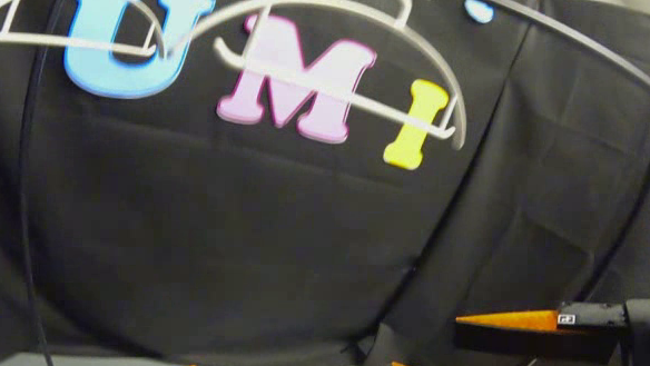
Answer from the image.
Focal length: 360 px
**Question:** Is the spot at pixel column 326, row 251 further away from the camera than the spot at pixel column 173, row 55?
**Answer:** Yes.

**Question:** From where the camera is, is the spot at pixel column 45, row 223 the more distant one compared to the spot at pixel column 539, row 258?
**Answer:** No.

**Question:** Not the pixel distance, the real one: how far is the spot at pixel column 173, row 55 from the spot at pixel column 45, row 223?
**Answer:** Approximately 548 mm.

**Question:** How far back from the lens is the spot at pixel column 244, row 17?
**Answer:** Approximately 671 mm.

**Question:** Check whether the distance from the camera to the spot at pixel column 207, row 318 exceeds 400 mm.
**Answer:** Yes.

**Question:** How much is the distance from the spot at pixel column 207, row 318 to the spot at pixel column 539, row 258?
**Answer:** Approximately 982 mm.

**Question:** How far back from the lens is the spot at pixel column 171, row 296?
**Answer:** Approximately 855 mm.

